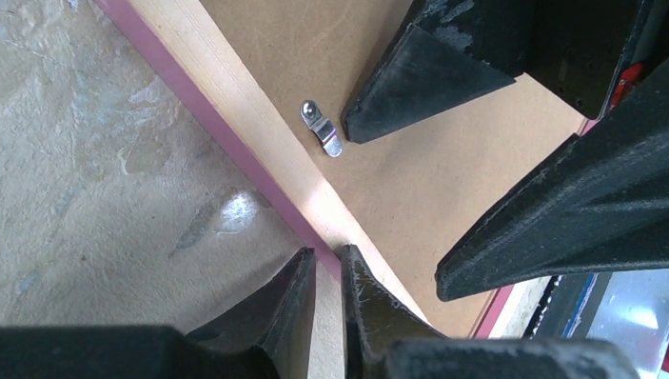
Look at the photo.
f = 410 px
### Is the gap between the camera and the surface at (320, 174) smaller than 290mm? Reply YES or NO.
YES

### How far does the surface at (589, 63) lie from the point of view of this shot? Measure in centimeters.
Estimated at 13.0cm.

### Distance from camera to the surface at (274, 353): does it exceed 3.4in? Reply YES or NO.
NO

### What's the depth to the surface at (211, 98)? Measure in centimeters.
11.3cm, roughly.

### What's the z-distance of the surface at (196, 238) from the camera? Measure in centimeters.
It's about 13.5cm away.

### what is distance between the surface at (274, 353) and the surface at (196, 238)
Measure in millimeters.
Estimated: 81mm.

